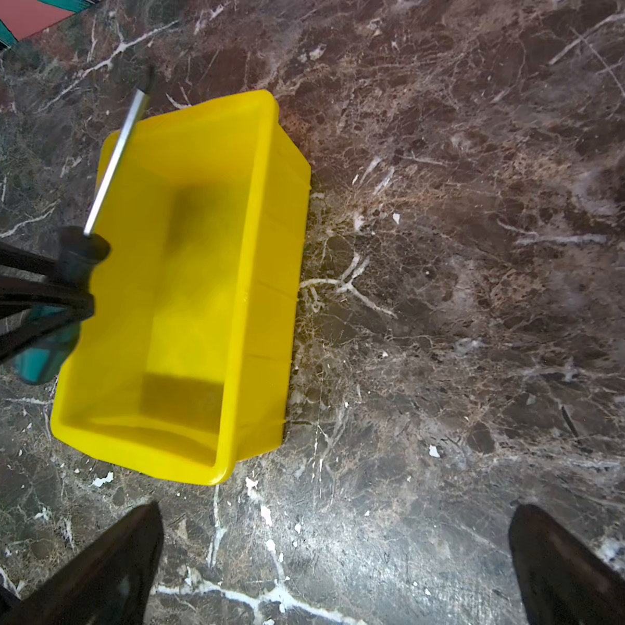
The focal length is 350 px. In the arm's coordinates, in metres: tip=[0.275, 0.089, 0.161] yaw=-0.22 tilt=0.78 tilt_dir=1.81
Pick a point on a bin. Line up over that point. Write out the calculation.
Bin: at (187, 325)
Going straight down, the gripper lands at: (425, 451)
Gap right in the picture: about -0.201 m
Gap up in the picture: about 0.089 m
Picture right, in the arm's axes = (cos(yaw), sin(yaw)) = (cos(-0.22), sin(-0.22)) = (0.976, -0.218)
Picture up, in the arm's axes = (-sin(yaw), cos(yaw)) = (0.218, 0.976)
Move = gap right * picture right + gap up * picture up = -0.201 * (0.976, -0.218) + 0.089 * (0.218, 0.976) = (-0.177, 0.131) m
Target = tip + move = (0.275, 0.089) + (-0.177, 0.131) = (0.098, 0.220) m
Length of the move = sqrt((-0.177)^2 + 0.131^2) = 0.220 m
Lined up to begin with (within 0.02 m)? 0.220 >= 0.02, so no
